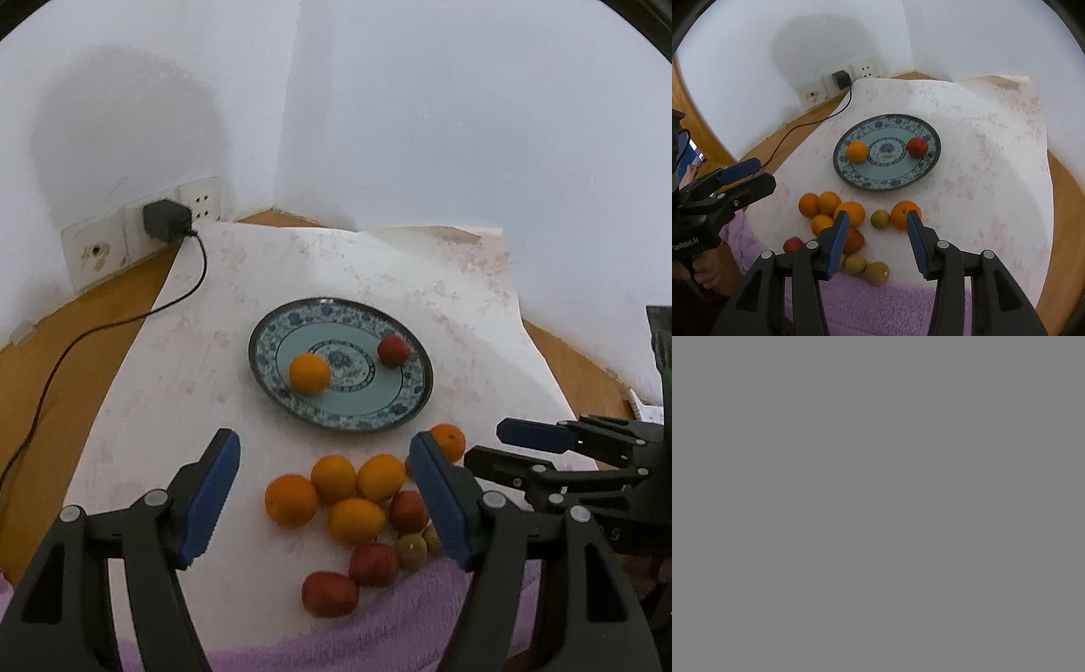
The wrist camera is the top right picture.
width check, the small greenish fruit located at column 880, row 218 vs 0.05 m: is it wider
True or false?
false
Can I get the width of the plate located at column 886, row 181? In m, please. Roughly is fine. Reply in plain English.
Best guess: 0.17 m.
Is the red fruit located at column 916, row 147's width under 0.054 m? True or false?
true
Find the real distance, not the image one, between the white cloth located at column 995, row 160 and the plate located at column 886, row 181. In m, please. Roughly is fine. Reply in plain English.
Estimated: 0.18 m.
